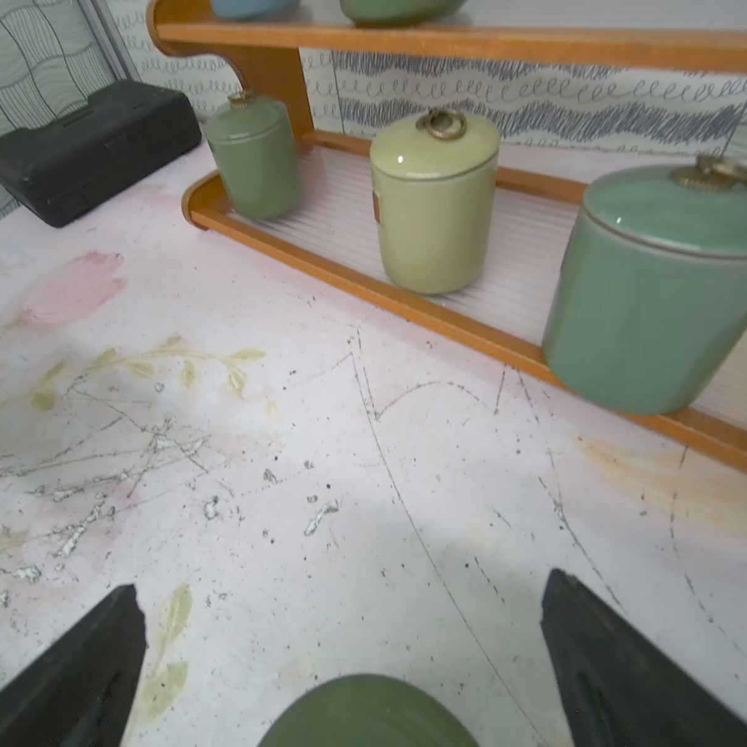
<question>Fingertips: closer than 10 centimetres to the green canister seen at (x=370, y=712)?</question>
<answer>yep</answer>
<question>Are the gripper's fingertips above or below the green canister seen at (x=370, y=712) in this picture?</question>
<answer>above</answer>
